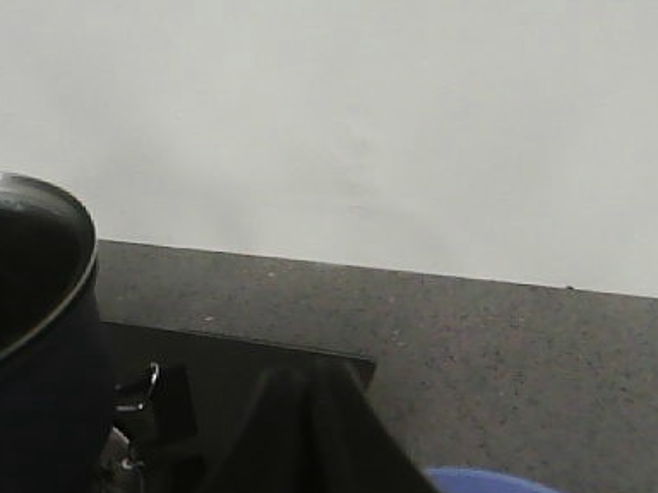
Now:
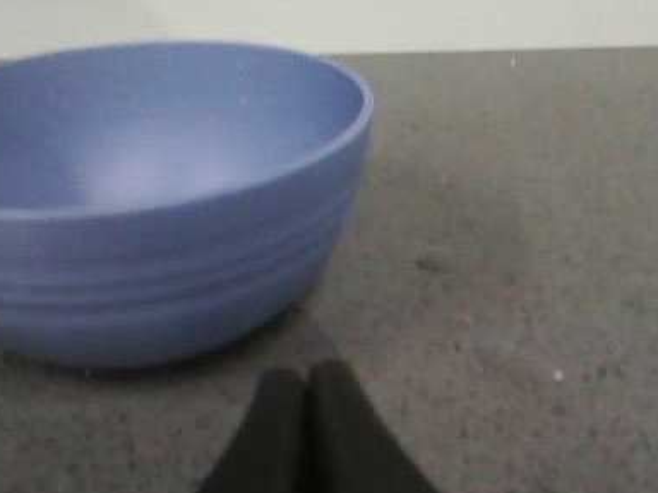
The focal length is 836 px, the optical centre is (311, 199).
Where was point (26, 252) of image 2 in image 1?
out of view
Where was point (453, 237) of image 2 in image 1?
out of view
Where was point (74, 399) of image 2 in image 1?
out of view
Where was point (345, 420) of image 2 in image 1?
on the gripper
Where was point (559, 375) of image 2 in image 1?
out of view
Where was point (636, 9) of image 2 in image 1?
out of view
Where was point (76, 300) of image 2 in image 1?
out of view
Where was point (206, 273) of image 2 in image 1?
out of view
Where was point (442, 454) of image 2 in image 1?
out of view
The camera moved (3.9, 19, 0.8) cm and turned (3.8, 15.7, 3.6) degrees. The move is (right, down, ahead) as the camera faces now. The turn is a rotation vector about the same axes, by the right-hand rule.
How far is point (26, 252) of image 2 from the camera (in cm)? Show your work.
Same point in image 1: out of view, so can't triangulate
Estimated depth ≈ 18.9 cm
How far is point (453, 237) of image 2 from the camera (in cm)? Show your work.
Same point in image 1: out of view, so can't triangulate
Estimated depth ≈ 31.9 cm
